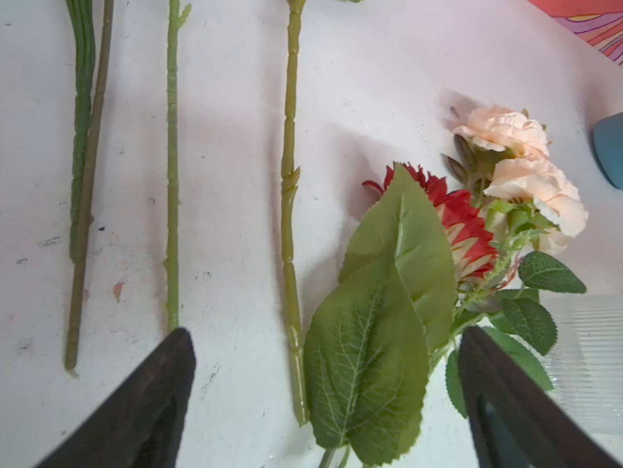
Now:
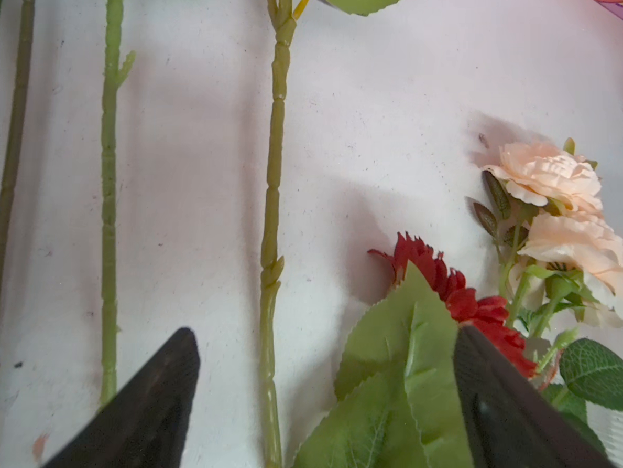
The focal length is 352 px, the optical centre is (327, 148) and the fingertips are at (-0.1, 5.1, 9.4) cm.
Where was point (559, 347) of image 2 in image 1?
[518, 257]
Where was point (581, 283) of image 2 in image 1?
[533, 210]
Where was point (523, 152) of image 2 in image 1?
[485, 112]
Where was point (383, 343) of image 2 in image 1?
[377, 238]
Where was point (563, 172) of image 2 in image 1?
[515, 124]
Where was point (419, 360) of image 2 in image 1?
[406, 242]
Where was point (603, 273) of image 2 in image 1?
[550, 200]
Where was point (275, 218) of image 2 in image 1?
[291, 143]
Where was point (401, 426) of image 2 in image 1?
[393, 292]
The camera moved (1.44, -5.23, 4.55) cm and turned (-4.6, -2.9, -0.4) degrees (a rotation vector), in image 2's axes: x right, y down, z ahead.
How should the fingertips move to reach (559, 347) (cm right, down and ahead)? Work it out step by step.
Match in image 1: (518, 257)
Lens distortion: small
Corrected for the turn = (518, 257) rotated by (4.6, 2.9, 0.4) degrees = (537, 231)
Shift in y = 231 − 347 = -116 px
Pixels from centre = 231 − 148 = 83 px
Depth = (focal length × move down − pixels from centre × move ahead) / shift = (352 × (-5.23) − 83 × 4.55) / (-116) = (-1840.96 − 377.65) / (-116) = -2218.61 / (-116) = 19.1 cm
Right of the camera ≈ 12.6 cm
Down from the camera ≈ 10.1 cm
From the fingertips = (right, down, depth) − fingertips = (12.6, 10.1, 19.1) − (-0.1, 5.1, 9.4) = (12.7, 5.0, 9.7) cm
Would the fingertips close on that exact spot? no
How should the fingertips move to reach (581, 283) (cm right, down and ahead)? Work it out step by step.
Match in image 1: (533, 210)
Lens distortion: small
Corrected for the turn = (533, 210) rotated by (4.6, 2.9, 0.4) degrees = (555, 184)
Shift in y = 184 − 283 = -99 px
Pixels from centre = 184 − 148 = 36 px
Depth = (focal length × move down − pixels from centre × move ahead) / shift = (352 × (-5.23) − 36 × 4.55) / (-99) = (-1840.96 − 163.8) / (-99) = -2004.76 / (-99) = 20.3 cm
Right of the camera ≈ 14.7 cm
Down from the camera ≈ 7.2 cm
From the fingertips = (right, down, depth) − fingertips = (14.7, 7.2, 20.3) − (-0.1, 5.1, 9.4) = (14.8, 2.1, 10.9) cm
Would the fingertips close on that exact spot? no
